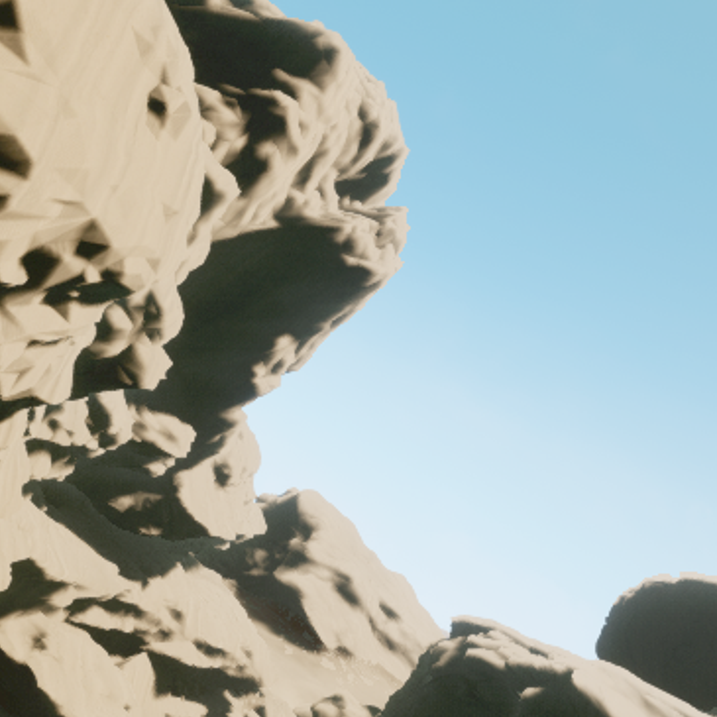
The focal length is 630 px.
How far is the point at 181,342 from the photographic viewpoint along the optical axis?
142 feet

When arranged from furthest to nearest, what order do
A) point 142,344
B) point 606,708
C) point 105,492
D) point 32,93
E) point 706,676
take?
1. point 706,676
2. point 105,492
3. point 606,708
4. point 142,344
5. point 32,93

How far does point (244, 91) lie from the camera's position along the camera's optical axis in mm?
31991

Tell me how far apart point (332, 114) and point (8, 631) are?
3529 centimetres

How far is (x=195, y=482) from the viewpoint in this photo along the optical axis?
52.0m

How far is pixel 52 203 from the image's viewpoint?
12115 mm

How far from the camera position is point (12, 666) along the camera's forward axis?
109 feet

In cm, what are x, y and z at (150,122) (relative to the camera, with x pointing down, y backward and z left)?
(-650, -1625, 578)

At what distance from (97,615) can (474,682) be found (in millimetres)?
26747

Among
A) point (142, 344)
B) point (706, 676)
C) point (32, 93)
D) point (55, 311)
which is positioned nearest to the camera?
point (32, 93)

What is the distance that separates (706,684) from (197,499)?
42126mm

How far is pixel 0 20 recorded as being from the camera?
11.1 m

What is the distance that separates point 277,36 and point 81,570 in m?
33.3

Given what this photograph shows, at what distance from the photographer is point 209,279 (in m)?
39.9

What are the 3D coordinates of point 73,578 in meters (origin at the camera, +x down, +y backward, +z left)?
(12.82, -35.79, 16.96)

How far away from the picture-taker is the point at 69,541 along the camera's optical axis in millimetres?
38982

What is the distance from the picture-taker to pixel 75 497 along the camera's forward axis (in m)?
53.1

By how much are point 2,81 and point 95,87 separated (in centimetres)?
294

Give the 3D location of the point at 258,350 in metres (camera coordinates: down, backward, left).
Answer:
(-0.76, -46.65, 7.88)

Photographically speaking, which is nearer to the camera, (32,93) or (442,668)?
(32,93)

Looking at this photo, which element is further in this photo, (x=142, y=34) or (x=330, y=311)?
(x=330, y=311)

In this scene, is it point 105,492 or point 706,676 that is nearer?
point 105,492

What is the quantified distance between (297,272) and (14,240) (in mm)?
31258
